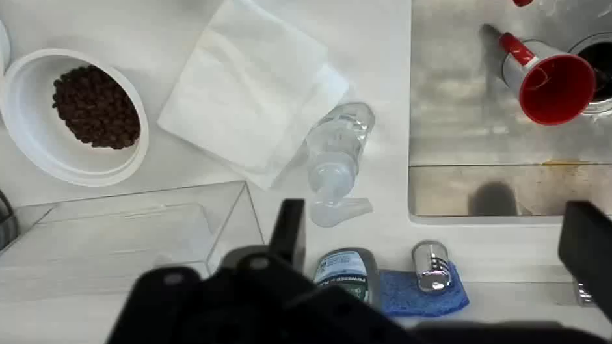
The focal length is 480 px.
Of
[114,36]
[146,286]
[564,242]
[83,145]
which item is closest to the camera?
[146,286]

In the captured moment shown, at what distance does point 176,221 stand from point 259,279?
1.492 ft

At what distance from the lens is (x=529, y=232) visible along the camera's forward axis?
57.9 centimetres

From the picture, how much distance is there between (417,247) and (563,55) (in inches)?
11.63

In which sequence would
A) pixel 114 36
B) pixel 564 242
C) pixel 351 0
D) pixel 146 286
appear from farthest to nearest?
pixel 114 36, pixel 351 0, pixel 564 242, pixel 146 286

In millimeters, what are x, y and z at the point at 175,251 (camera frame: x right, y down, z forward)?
(-130, 79, 489)

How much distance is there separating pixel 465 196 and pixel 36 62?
0.57 metres

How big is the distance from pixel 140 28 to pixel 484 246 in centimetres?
47.9

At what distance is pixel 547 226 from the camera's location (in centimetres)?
57.2

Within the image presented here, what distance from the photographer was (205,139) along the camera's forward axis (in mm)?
557

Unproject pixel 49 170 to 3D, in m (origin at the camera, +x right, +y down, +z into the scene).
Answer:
(-0.293, -0.002, 0.571)

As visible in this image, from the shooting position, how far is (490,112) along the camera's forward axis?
2.275 ft

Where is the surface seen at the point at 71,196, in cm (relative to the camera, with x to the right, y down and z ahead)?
(-29.7, 3.0, 63.3)

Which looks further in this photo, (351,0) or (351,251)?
(351,251)

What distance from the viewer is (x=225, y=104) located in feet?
1.75

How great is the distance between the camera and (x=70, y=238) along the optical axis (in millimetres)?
567

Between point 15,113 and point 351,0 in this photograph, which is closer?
point 351,0

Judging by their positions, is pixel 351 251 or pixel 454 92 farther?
pixel 454 92

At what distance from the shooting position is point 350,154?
0.45 metres

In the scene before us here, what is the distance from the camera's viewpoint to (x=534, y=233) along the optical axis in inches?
22.80

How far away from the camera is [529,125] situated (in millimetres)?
697

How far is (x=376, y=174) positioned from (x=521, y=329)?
1.557 ft

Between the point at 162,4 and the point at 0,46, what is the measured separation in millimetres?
170
